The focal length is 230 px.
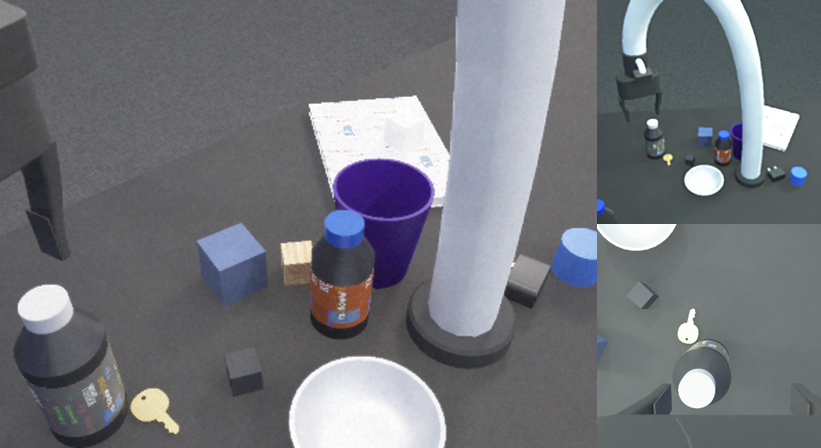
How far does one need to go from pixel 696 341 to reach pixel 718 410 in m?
0.101

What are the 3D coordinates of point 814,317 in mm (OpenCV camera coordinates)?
(142, -24, 295)

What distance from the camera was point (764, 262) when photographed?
0.294 metres

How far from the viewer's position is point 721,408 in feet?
1.039

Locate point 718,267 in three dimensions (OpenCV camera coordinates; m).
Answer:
(0.014, -0.091, 0.299)

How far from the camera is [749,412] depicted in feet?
1.030

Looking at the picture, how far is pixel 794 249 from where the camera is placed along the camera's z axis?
29.0 cm

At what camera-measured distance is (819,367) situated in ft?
0.987

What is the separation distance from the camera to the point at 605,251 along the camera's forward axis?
309 mm

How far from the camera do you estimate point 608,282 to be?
0.312m

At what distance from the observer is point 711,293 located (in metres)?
0.303

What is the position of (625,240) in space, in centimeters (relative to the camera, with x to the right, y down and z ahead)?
(-10.5, -12.1, 29.1)

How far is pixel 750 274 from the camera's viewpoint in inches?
11.69
